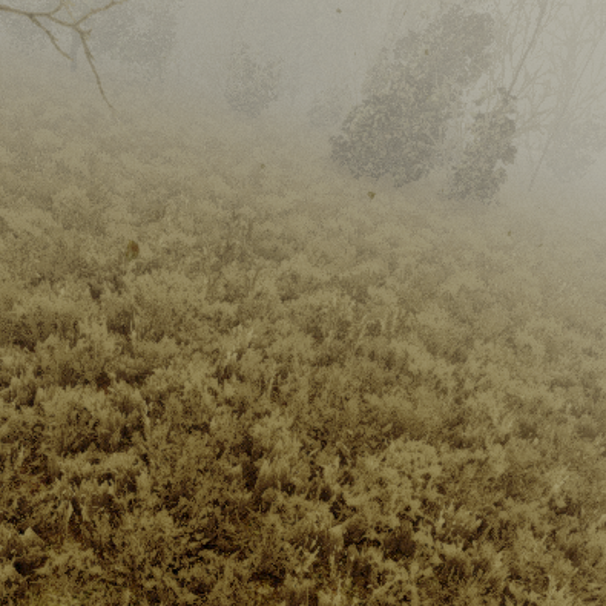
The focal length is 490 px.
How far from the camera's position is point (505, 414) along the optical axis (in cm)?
558

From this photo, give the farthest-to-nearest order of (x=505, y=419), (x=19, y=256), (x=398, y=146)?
1. (x=398, y=146)
2. (x=19, y=256)
3. (x=505, y=419)

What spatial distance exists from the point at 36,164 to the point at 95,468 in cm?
918

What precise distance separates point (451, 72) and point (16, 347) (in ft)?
62.5

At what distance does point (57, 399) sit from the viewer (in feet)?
14.8

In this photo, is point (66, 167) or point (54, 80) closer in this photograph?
point (66, 167)

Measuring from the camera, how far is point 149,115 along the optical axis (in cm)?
2016

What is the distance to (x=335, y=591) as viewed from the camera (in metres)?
3.57

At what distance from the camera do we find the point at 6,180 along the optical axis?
30.2 ft

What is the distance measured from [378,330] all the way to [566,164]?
2932 centimetres

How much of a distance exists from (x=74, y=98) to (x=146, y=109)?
3.48m

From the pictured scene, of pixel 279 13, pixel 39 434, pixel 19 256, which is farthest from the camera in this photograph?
pixel 279 13

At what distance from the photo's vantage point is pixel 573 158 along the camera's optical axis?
31.4 m

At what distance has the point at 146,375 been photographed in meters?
5.49

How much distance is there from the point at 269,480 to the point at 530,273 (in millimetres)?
8813

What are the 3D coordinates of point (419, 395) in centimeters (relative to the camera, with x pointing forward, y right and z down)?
(539, 131, 105)

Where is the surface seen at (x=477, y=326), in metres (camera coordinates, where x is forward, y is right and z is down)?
(7.89, 2.82, 0.41)

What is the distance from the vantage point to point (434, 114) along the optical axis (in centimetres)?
1843

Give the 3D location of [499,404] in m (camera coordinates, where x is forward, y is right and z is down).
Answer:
(5.62, 2.31, 1.21)

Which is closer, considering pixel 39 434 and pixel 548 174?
pixel 39 434

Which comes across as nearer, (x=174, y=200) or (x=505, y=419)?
(x=505, y=419)

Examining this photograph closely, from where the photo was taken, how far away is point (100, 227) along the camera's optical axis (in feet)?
28.7
